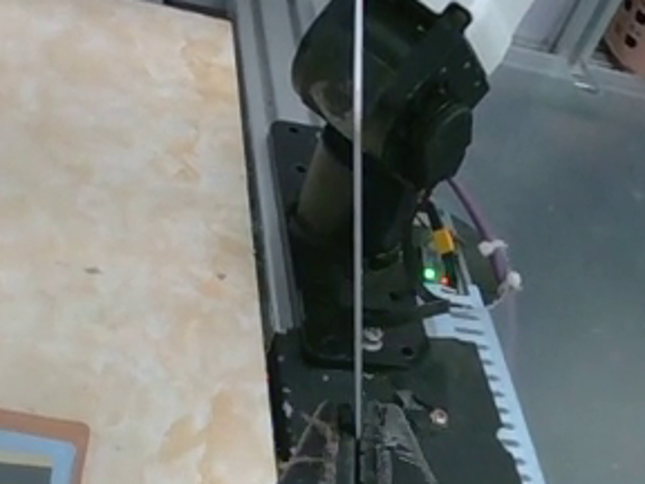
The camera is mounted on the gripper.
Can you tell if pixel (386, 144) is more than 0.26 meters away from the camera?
Yes
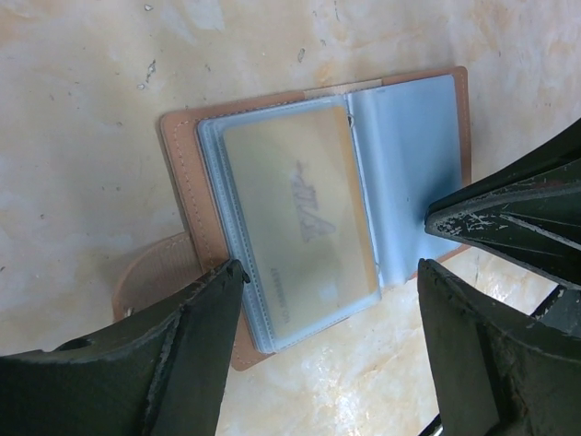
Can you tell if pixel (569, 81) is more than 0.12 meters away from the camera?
Yes
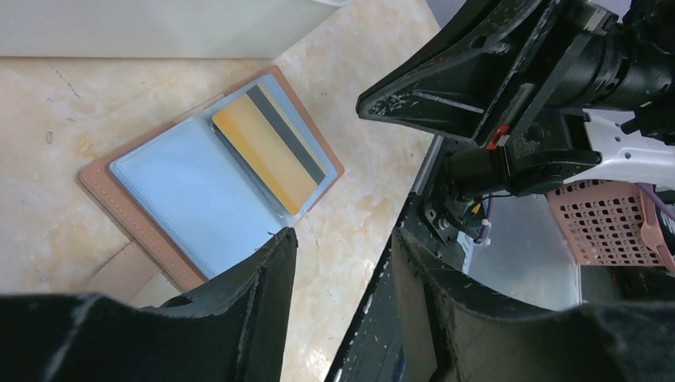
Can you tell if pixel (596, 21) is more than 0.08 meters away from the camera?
Yes
